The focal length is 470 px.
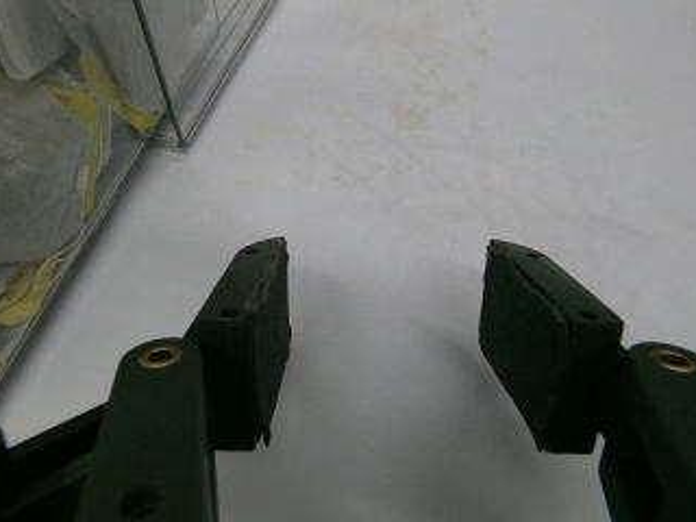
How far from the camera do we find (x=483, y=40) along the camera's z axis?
186mm

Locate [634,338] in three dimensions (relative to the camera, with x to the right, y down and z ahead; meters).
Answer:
(0.062, 0.017, 0.102)

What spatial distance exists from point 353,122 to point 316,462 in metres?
0.106

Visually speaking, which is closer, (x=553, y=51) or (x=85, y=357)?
(x=85, y=357)

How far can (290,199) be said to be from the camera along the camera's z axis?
0.442 ft

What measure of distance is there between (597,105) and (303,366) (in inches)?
5.58

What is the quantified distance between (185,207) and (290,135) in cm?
4.2

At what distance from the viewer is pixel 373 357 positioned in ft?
0.378

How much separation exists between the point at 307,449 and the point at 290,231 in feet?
0.171

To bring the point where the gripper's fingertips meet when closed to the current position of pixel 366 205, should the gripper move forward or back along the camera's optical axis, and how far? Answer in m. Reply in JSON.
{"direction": "forward", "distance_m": 0.027}

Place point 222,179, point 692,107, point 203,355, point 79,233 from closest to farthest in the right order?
point 203,355, point 79,233, point 222,179, point 692,107

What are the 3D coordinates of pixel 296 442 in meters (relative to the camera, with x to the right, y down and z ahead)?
(-0.011, 0.040, 0.104)

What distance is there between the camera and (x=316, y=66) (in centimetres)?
17.3

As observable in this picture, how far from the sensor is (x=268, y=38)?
181 mm

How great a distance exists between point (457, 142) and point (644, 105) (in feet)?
0.246

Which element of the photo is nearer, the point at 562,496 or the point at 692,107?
the point at 562,496

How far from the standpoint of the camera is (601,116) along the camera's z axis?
164 millimetres

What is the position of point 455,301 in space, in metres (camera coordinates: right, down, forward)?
(0.025, 0.009, 0.109)

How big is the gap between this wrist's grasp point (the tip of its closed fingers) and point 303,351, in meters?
0.025

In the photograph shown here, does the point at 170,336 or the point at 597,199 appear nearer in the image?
the point at 170,336

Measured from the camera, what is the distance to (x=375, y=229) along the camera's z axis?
126 mm

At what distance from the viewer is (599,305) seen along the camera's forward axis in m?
0.071

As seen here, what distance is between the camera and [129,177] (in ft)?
0.464

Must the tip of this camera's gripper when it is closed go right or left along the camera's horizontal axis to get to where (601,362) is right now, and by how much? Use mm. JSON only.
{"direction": "right", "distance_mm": 28}

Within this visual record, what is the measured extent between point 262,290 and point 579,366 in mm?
50

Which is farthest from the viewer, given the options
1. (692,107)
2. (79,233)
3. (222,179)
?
(692,107)

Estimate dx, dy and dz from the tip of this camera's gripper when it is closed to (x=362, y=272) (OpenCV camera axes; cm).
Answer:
(-0.5, -0.3, 1.5)
